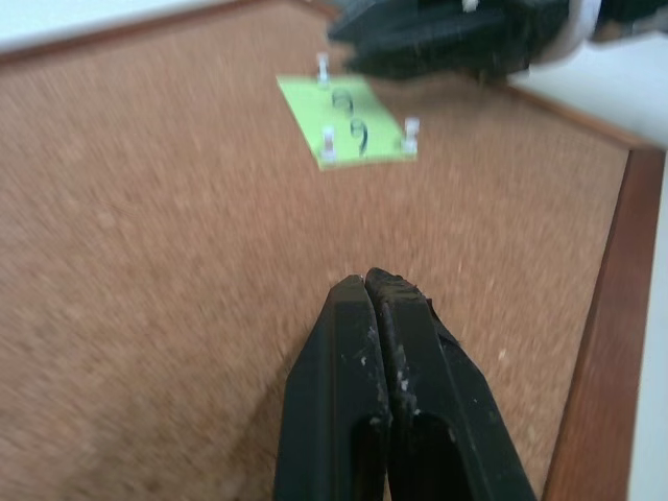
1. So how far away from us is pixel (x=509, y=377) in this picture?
Depth: 11.9cm.
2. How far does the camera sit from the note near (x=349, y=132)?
19.1cm from the camera.
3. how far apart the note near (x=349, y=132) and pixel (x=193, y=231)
Roughly 9.2cm in a straight line.
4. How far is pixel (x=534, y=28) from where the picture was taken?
The camera is 17.7cm from pixel (x=534, y=28).
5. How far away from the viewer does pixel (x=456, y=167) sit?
Somewhere near 18.7cm.
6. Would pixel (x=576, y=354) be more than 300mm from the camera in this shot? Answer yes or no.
no
